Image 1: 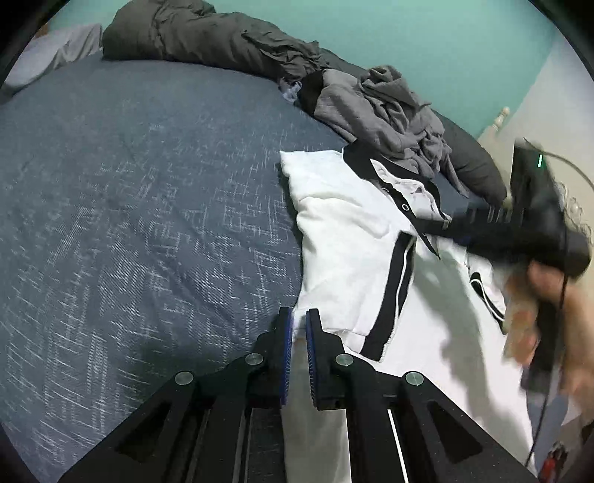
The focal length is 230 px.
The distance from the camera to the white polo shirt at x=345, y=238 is 17.8 cm.
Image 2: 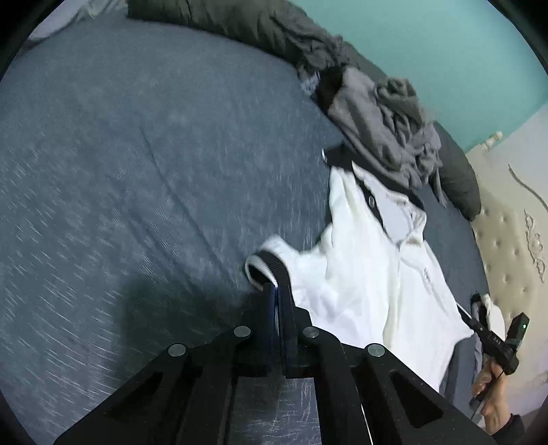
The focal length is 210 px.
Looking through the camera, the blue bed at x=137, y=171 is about 14.6 cm away.
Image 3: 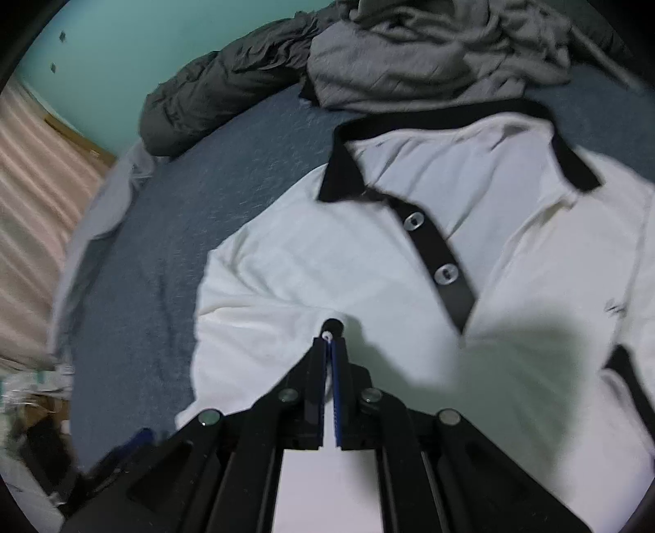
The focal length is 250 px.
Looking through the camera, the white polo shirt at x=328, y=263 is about 17.4 cm away.
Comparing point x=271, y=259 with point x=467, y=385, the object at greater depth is point x=271, y=259.
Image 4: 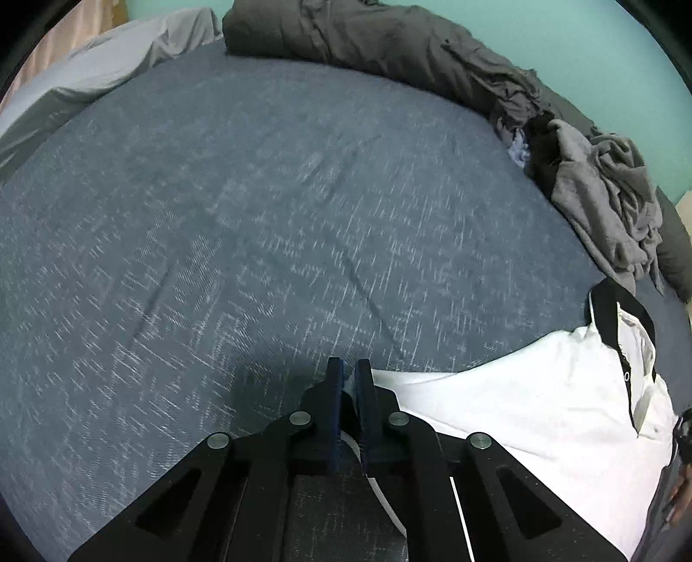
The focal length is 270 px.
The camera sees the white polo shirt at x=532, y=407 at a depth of 13.1 cm.
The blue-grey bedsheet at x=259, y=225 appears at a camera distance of 17.0 cm.
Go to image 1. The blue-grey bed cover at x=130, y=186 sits 13.5 cm from the camera.
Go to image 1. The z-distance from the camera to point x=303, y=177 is 20.6 cm.
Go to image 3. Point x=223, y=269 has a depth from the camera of 20.9 cm.
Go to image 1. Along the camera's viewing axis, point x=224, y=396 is 5.7 cm out.
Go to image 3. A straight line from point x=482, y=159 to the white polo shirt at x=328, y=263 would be 15.1 cm long.
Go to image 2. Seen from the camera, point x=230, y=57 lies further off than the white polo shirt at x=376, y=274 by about 9.0 cm.
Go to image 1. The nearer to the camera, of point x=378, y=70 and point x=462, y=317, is point x=462, y=317.
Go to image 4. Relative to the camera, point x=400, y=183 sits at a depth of 22.1 cm.
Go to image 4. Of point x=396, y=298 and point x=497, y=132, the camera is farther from point x=497, y=132.
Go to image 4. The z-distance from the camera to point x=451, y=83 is 33.9 cm.
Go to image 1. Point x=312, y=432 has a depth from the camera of 9.1 cm.
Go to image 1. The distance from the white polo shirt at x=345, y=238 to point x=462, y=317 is 18.0 cm.
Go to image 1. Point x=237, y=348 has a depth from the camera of 10.8 cm.
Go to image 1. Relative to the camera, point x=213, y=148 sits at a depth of 20.3 cm.
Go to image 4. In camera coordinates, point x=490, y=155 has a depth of 30.2 cm.
